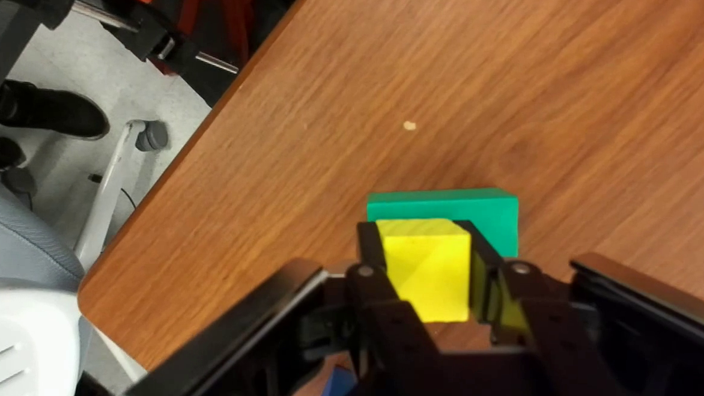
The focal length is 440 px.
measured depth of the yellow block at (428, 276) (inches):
5.8
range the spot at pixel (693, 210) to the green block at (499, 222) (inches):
3.7
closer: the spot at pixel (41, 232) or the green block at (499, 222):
green block at (499, 222)
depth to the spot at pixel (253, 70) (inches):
8.1
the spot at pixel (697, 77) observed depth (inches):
7.3
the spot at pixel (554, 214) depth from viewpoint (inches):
7.9
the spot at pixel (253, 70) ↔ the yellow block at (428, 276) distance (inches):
4.9
